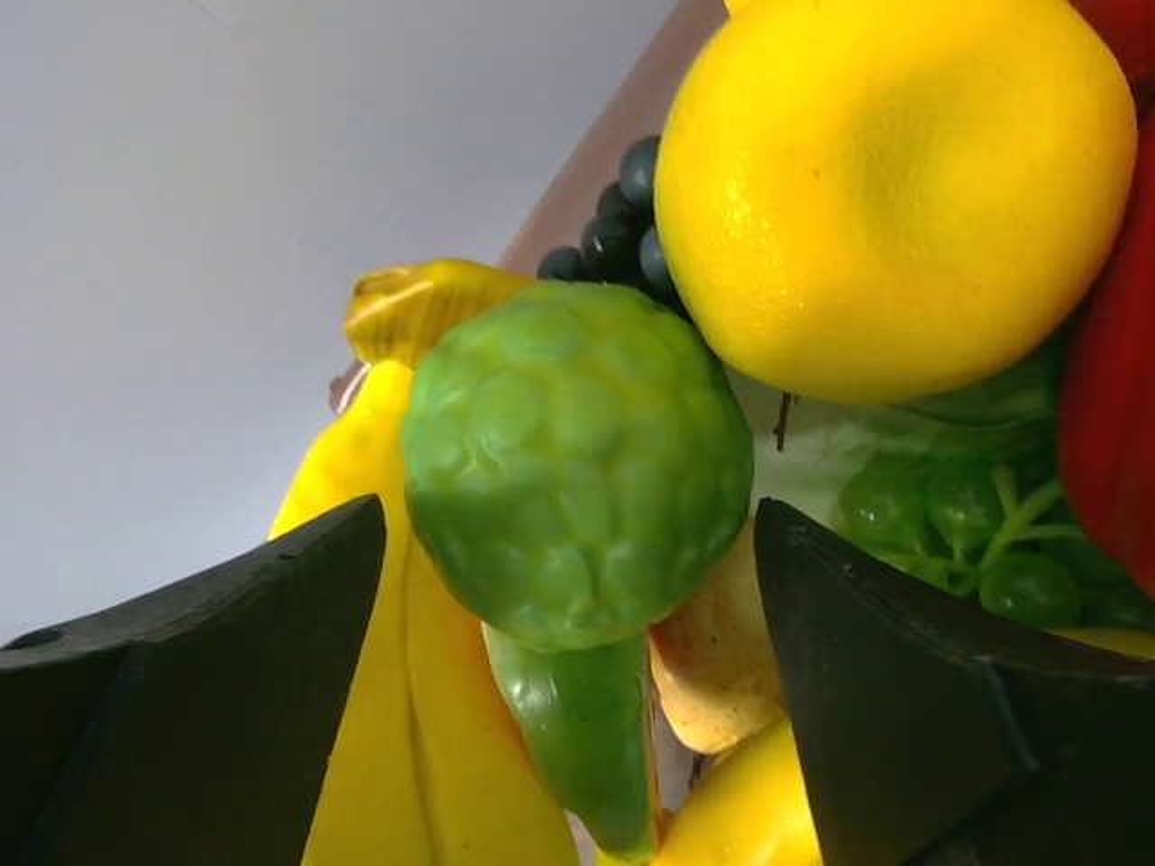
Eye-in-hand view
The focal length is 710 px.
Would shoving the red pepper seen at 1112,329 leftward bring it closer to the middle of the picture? yes
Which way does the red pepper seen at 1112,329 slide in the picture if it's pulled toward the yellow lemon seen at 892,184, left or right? left
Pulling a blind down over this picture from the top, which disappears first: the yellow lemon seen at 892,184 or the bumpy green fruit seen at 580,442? the yellow lemon
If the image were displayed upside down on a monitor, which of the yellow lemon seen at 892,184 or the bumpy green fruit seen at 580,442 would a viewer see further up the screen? the bumpy green fruit
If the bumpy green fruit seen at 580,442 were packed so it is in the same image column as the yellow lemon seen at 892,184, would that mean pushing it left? no
